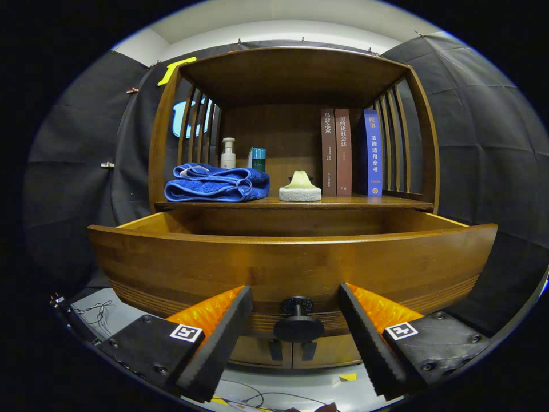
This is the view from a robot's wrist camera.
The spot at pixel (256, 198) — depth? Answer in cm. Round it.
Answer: 35
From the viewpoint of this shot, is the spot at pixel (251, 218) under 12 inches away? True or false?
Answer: false
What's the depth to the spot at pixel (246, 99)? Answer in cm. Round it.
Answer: 56
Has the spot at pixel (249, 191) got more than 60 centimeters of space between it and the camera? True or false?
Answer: false
